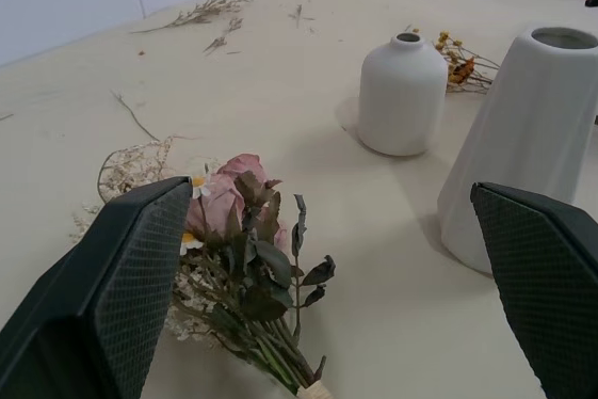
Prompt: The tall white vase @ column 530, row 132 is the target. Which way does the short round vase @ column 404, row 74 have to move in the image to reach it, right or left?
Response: Right

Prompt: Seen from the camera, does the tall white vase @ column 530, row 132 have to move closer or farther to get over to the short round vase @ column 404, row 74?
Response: Farther

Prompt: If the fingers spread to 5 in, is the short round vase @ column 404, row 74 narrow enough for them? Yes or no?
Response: Yes

